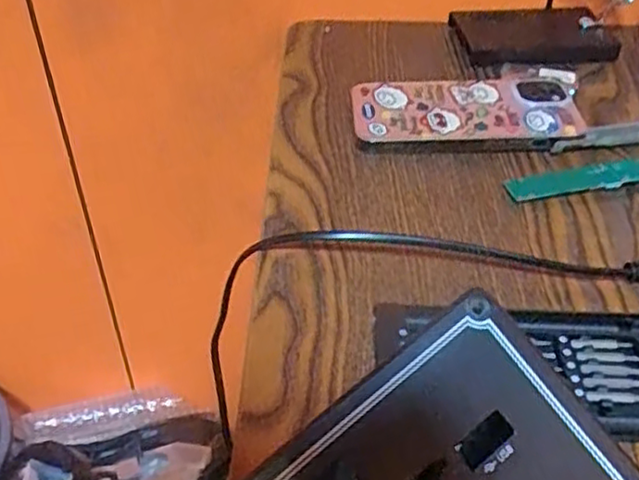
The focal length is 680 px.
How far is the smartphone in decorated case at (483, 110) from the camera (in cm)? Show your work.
Edges: (352, 114), (574, 101)
Actual size: about 14.7 cm
Size in pixels = sqrt((574 - 352)^2 + (114 - 101)^2) = 222 px
Depth = focal length * actual size / size in pixels = 680 * 14.7 / 222 = 45.0 cm
